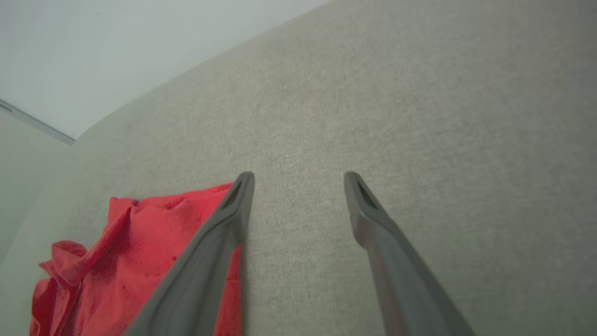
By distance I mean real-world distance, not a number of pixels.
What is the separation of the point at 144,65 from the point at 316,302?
30.08 inches

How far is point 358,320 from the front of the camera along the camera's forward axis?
14.5 centimetres

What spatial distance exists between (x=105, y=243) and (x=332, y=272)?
0.233 m

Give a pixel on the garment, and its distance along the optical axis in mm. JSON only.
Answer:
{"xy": [126, 262], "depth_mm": 210}

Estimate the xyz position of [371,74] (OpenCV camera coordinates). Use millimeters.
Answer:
(73, -91, 226)

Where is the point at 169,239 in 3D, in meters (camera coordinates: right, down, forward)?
(-0.112, 0.064, 0.198)

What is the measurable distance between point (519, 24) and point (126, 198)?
44.3cm

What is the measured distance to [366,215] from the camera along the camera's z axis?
8.1cm

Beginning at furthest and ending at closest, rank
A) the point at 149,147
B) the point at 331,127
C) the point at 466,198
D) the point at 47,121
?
the point at 47,121 > the point at 149,147 > the point at 331,127 > the point at 466,198

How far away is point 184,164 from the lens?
27.8cm

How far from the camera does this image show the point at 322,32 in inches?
12.25

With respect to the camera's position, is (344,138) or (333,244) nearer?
(333,244)

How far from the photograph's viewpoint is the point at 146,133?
1.217ft

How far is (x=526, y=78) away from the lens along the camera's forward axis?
0.165 metres

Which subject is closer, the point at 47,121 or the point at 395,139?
the point at 395,139

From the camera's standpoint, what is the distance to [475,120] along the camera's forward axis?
0.545 feet

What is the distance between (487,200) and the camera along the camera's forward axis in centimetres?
14.2

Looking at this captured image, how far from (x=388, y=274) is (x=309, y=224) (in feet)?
0.388
